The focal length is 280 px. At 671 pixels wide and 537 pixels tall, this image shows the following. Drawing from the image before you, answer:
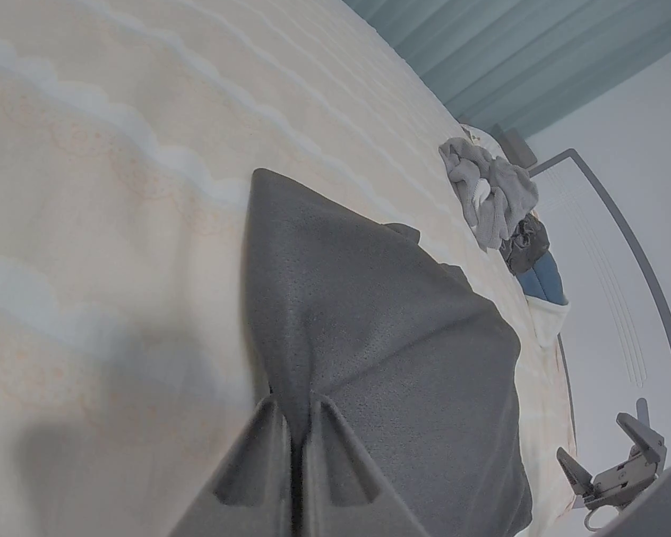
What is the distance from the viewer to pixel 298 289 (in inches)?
4.32

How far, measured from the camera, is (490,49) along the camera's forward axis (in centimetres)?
107.1

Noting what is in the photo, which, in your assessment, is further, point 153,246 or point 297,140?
point 297,140

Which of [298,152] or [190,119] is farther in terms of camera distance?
[298,152]

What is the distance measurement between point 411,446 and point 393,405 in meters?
0.03

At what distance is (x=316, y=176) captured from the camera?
16.4 cm

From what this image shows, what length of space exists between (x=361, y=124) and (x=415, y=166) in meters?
0.10

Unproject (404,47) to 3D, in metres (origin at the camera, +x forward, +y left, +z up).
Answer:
(1.129, -0.379, 1.082)

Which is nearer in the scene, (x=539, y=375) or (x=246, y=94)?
(x=246, y=94)

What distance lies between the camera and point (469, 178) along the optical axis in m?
0.42

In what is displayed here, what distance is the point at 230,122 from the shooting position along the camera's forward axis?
0.13 metres

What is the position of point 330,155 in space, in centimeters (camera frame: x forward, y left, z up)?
(18.6, 0.2, 7.9)

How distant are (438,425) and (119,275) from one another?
0.585 feet

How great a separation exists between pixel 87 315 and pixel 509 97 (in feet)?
6.20

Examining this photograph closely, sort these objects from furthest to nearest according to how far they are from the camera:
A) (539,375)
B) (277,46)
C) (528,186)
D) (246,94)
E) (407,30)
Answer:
(407,30), (539,375), (528,186), (277,46), (246,94)

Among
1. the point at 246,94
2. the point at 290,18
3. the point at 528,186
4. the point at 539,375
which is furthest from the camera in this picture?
the point at 539,375

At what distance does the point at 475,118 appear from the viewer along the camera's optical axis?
1438 mm

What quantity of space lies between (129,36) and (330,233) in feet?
0.52

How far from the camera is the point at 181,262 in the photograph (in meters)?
0.09

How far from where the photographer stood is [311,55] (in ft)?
0.81

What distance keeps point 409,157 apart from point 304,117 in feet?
0.57

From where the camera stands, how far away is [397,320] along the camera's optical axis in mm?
147

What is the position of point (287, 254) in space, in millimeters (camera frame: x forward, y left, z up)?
(112, 19, 6)
